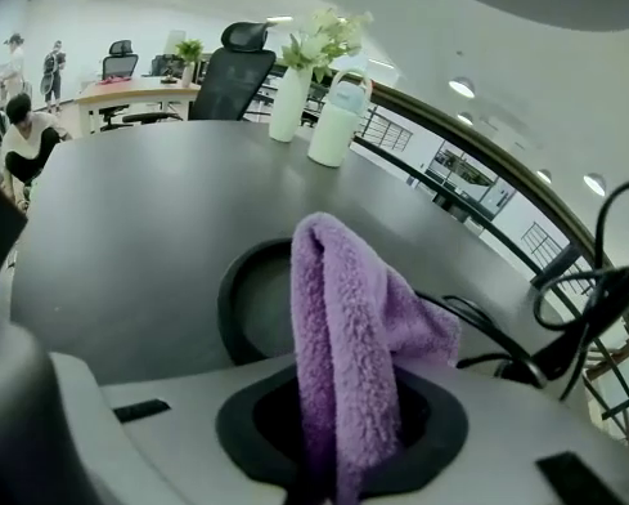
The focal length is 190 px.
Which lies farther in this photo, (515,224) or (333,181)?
(515,224)

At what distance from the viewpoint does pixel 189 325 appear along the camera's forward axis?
0.405 feet

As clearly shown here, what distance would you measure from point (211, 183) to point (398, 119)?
6.279 metres

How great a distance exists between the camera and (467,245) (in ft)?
1.275

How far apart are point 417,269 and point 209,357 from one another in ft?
0.860

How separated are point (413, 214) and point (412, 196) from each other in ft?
0.415

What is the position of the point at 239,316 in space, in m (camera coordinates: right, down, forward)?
(-0.056, 0.047, 0.139)

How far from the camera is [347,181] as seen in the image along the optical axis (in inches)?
15.71

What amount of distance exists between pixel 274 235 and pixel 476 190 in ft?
24.597

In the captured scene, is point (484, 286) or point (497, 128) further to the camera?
point (497, 128)

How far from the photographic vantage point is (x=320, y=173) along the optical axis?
0.384m

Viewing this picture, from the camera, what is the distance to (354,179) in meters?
0.418

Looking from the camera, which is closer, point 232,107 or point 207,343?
point 207,343

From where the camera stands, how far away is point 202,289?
0.146 metres

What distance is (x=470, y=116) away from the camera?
3661 millimetres

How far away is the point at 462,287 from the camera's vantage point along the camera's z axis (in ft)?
0.841

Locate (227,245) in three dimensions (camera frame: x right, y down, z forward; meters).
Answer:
(-0.086, -0.007, 0.187)
